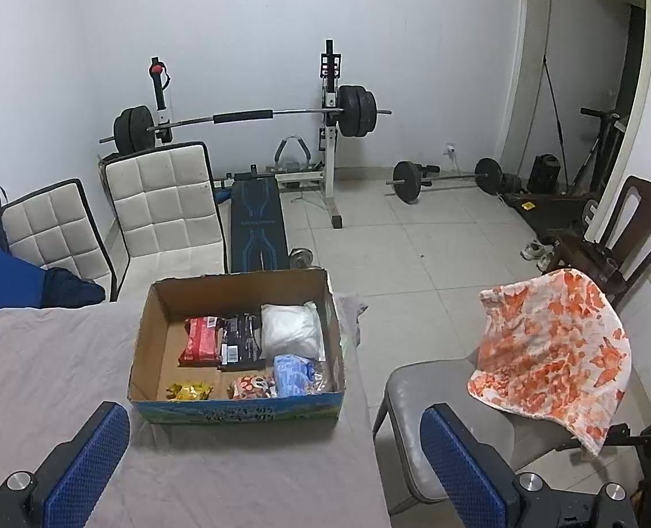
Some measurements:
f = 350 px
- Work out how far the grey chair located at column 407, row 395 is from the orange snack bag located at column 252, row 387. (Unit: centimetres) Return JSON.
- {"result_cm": 52.4}
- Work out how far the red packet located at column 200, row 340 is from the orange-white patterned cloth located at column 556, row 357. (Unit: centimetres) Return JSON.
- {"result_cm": 85.8}
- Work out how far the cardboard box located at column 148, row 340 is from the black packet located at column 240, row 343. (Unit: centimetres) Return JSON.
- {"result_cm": 17.9}
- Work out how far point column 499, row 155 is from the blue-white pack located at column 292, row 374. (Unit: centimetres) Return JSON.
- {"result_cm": 267.0}
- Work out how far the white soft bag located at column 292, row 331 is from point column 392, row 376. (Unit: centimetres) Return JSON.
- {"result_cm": 49.3}
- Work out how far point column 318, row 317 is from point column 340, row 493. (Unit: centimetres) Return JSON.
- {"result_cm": 33.4}
